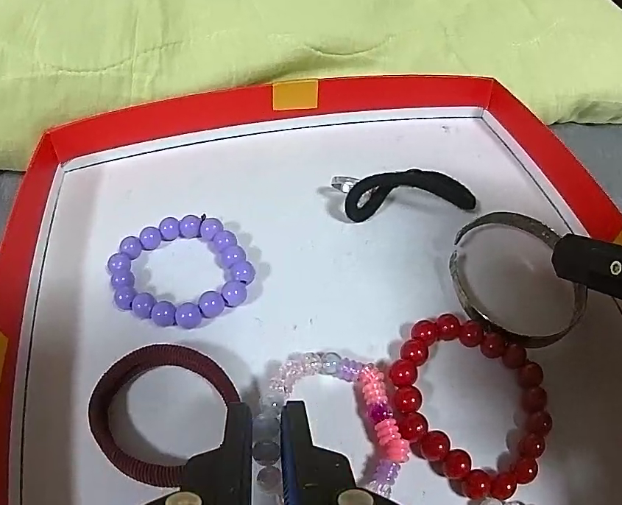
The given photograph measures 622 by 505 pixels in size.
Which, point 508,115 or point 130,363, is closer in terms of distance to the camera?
point 130,363

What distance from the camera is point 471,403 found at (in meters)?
0.14

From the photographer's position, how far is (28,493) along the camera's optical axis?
10.9 cm

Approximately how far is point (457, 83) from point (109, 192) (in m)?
0.20

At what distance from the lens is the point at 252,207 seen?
20.0cm

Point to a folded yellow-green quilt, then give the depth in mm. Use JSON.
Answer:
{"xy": [185, 37], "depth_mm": 219}

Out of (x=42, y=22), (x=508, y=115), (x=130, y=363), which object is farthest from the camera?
(x=508, y=115)

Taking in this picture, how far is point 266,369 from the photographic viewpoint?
148mm

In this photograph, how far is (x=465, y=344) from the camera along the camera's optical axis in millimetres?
156

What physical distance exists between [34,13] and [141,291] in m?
0.17

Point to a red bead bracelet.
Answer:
(414, 426)

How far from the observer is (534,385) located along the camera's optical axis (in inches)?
5.61

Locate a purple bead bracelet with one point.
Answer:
[181, 273]

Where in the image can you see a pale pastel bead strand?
(319,364)

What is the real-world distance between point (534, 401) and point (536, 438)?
0.01m

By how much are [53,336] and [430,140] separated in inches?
8.34

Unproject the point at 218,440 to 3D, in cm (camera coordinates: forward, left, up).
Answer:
(12.9, 2.8, -5.8)

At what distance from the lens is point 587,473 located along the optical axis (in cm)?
12.6

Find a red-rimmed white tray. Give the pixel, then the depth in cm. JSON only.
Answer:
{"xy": [15, 273], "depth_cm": 15.3}

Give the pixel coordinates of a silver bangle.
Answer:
(468,301)

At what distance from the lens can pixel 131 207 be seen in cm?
19.9

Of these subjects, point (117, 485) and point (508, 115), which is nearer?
point (117, 485)

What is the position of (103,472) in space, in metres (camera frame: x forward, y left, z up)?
(0.119, 0.064, -0.069)
